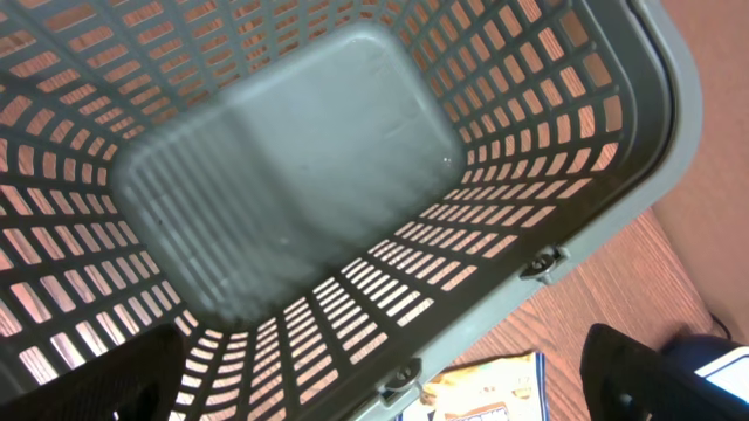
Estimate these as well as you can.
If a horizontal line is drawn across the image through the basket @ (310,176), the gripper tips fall below it.
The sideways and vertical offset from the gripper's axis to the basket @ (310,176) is 0.074 meters left and 0.081 meters down.
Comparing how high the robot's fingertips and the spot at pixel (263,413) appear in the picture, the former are higher.
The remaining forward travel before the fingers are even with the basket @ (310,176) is 0.333 meters.
